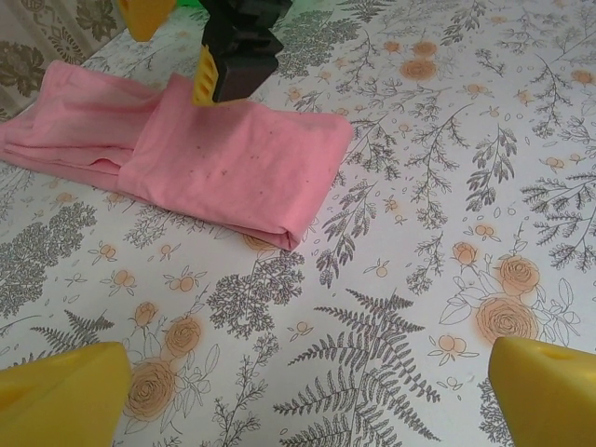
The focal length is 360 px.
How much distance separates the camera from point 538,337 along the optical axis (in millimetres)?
238

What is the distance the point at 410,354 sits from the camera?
0.24 metres

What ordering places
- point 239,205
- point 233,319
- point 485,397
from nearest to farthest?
point 485,397 → point 233,319 → point 239,205

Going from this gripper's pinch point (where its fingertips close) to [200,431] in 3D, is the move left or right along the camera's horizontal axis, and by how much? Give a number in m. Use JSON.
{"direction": "left", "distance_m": 0.067}

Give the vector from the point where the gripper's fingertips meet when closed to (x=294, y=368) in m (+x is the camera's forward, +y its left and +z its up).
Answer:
(0.154, 0.006, -0.064)

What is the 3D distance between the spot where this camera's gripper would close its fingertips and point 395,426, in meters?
0.17

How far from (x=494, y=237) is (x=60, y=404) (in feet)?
0.96

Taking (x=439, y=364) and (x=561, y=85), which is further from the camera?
(x=561, y=85)

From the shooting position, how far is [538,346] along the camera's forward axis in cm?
8.3

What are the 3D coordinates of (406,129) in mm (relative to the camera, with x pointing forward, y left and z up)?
(357, -104, 93)

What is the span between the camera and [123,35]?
0.54 metres

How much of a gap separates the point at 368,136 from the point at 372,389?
0.23 meters

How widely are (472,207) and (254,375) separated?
216 mm

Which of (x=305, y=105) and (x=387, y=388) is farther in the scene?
(x=305, y=105)

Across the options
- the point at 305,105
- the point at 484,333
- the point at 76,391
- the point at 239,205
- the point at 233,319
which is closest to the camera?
the point at 76,391

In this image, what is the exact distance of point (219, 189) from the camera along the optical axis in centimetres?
32.6

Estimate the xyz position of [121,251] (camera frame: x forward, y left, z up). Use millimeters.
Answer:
(321, 160, -25)

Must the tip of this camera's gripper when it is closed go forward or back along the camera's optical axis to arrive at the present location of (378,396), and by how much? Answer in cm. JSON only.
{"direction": "forward", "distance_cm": 13.8}

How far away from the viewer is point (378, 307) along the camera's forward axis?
263 mm

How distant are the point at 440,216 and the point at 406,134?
0.10 meters

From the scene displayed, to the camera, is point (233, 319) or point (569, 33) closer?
point (233, 319)

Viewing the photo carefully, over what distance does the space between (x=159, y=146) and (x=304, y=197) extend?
6.40 inches

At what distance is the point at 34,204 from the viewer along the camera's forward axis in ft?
1.21

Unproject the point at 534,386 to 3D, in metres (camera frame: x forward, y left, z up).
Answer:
(0.078, -0.051, -0.035)

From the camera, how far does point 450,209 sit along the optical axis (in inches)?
11.84

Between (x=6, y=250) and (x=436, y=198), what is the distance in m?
0.40

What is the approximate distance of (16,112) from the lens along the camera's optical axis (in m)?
0.49
